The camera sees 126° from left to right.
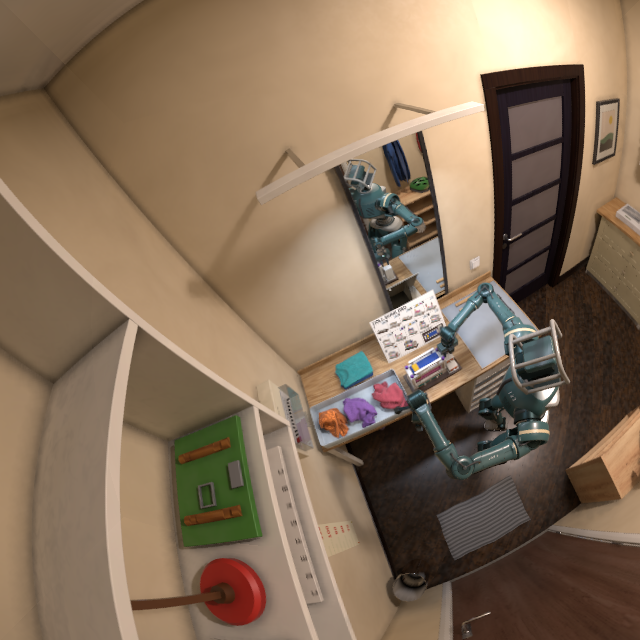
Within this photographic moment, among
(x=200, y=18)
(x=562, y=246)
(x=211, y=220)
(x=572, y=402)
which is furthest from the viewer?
(x=562, y=246)

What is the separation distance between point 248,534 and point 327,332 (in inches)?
55.66

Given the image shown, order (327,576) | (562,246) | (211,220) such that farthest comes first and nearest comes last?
(562,246)
(211,220)
(327,576)

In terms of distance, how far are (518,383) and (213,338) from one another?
1126 millimetres

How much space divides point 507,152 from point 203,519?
1980 millimetres

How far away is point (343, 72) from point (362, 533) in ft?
7.613

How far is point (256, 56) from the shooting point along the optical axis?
675mm

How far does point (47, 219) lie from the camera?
18.35 inches

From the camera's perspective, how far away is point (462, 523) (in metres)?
1.560

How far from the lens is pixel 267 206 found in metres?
1.110

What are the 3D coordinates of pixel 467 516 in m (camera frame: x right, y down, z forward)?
(1.064, 1.418, 1.576)

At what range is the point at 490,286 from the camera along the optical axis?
1263 mm

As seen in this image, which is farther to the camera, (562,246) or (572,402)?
(562,246)

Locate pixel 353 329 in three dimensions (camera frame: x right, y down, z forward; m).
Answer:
(0.210, 0.060, 1.817)

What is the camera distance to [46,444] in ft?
0.906

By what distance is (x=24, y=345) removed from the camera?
298mm

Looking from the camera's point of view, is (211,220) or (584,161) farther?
(584,161)

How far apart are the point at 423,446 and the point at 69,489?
2.286 meters

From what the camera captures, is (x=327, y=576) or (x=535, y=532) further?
(x=535, y=532)

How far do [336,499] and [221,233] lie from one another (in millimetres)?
1478

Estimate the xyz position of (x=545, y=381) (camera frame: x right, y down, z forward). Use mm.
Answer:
(718, 196, 718)

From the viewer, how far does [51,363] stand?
34.1cm

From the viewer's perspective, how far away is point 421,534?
5.371 feet
